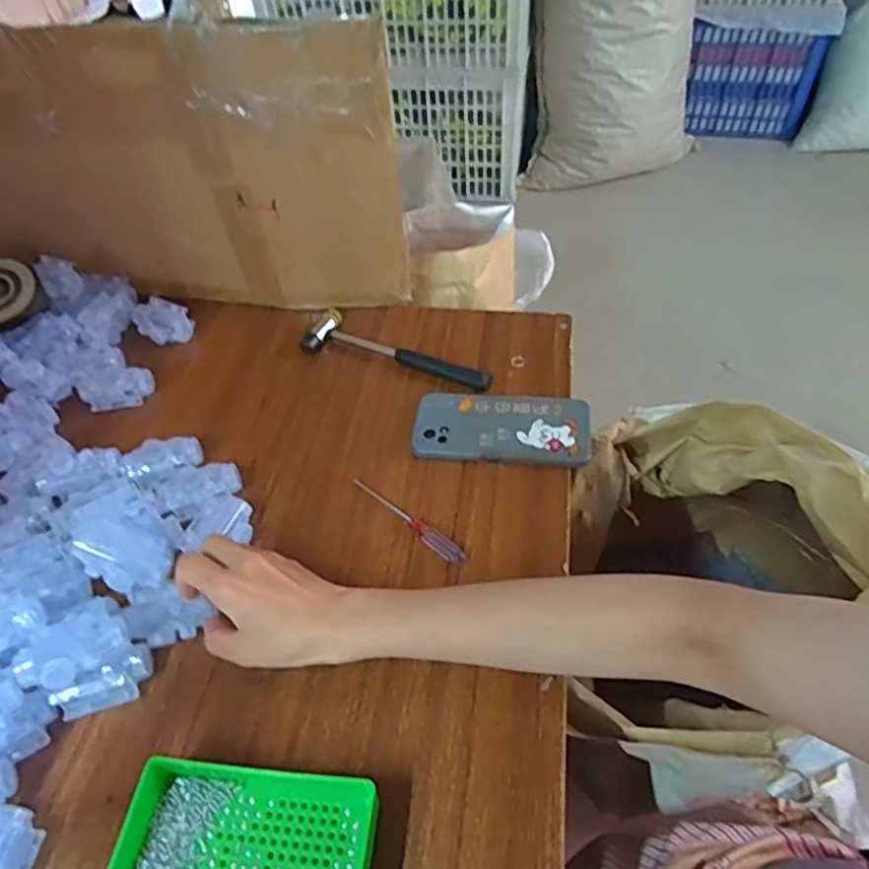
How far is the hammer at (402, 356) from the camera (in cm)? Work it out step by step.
Opposite edges: (306, 333), (490, 376)
Real span parallel to the image plane ≈ 20.0 cm
Apparent span = √((490 - 306)² + (376 - 333)²) = 189 px
Focal length ≈ 640 px
Distance = focal length · real span / apparent span = 640 · 20.0 / 189 = 67.7 cm
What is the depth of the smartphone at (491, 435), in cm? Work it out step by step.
Opposite edges: (413, 424), (591, 435)
Real span parallel to the image plane ≈ 16.9 cm
Apparent span = √((591 - 413)² + (435 - 424)²) = 178 px
Distance = focal length · real span / apparent span = 640 · 16.9 / 178 = 60.8 cm
